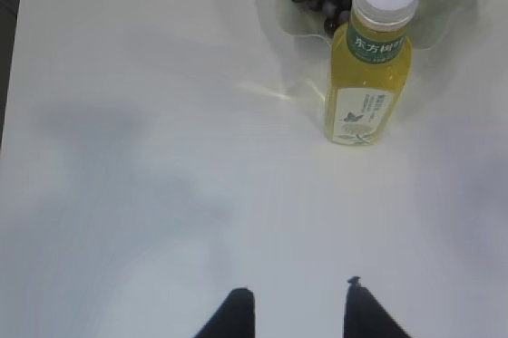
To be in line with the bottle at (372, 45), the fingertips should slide 5.1 cm to the right.
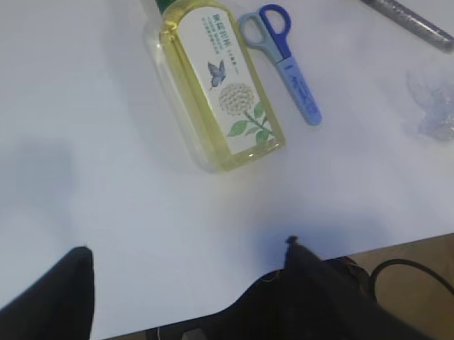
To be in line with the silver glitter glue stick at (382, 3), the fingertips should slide 19.1 cm to the right.
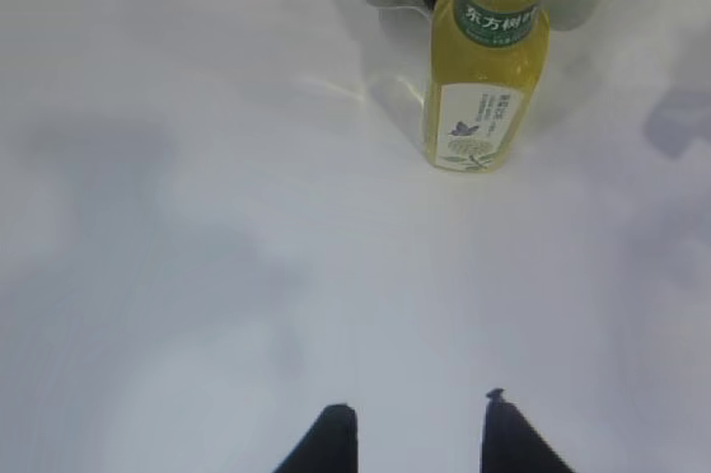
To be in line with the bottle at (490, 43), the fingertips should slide 3.6 cm to the right.
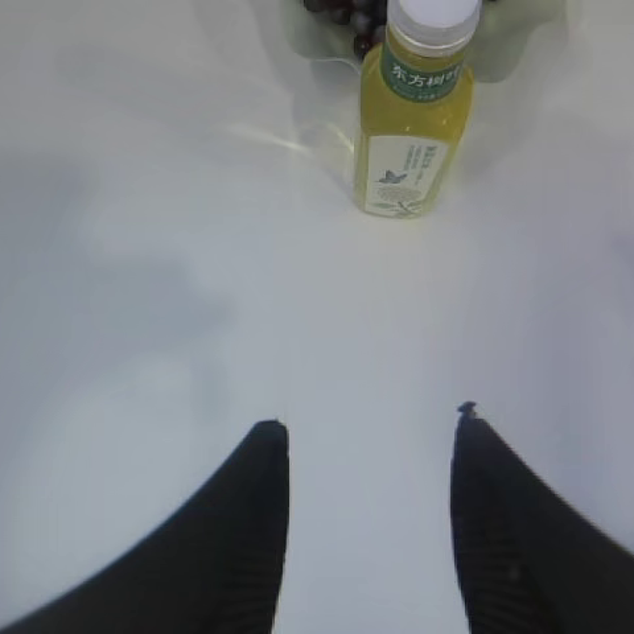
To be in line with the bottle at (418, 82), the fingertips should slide 2.5 cm to the right.
